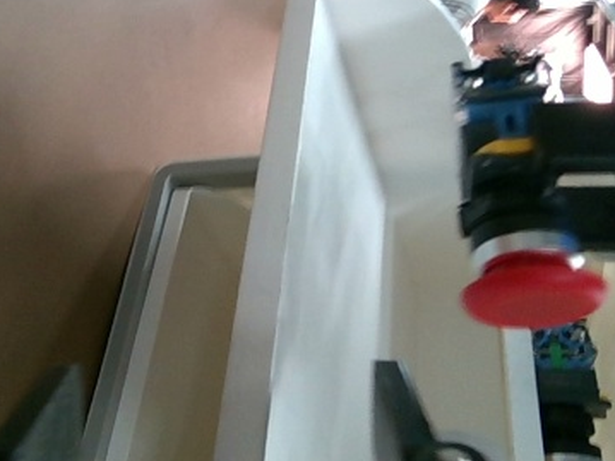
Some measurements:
- the red button at (x=526, y=290) length: 36 mm.
